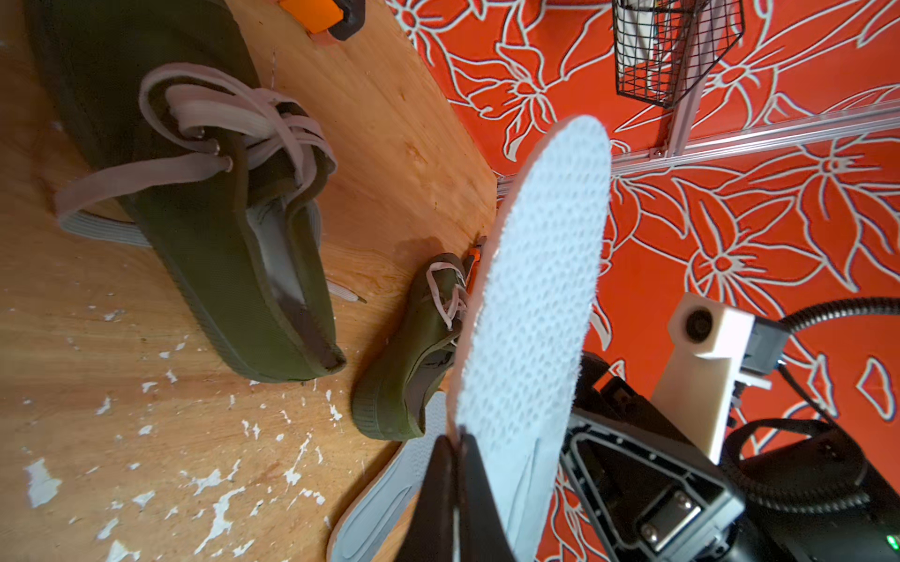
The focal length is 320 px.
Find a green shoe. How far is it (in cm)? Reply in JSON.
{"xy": [401, 379], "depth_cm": 30.8}
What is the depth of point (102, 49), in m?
0.146
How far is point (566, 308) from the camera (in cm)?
11.9
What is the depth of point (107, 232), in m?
0.167
